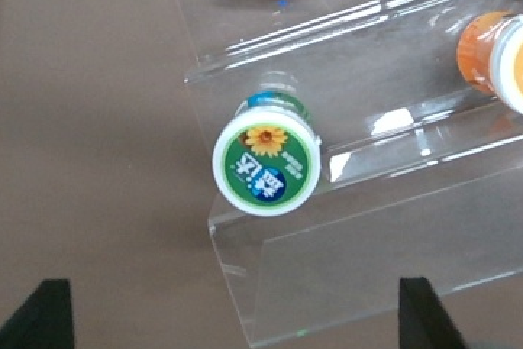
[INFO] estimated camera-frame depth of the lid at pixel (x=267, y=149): 0.281 m
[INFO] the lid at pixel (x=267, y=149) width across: 0.054 m
